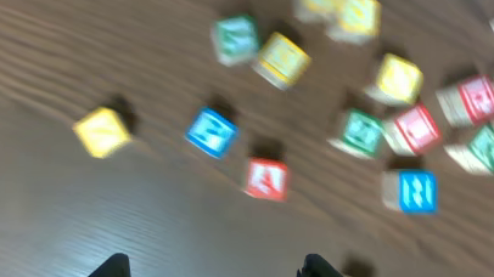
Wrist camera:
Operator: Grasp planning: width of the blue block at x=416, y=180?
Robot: To fit around the blue block at x=416, y=180, the fingers should spread 3.1 cm.
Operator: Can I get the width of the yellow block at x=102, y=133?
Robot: Measured across, the yellow block at x=102, y=133 comes to 3.4 cm.
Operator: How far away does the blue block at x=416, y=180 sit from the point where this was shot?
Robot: Measured from the camera, the blue block at x=416, y=180 is 32.5 cm away.
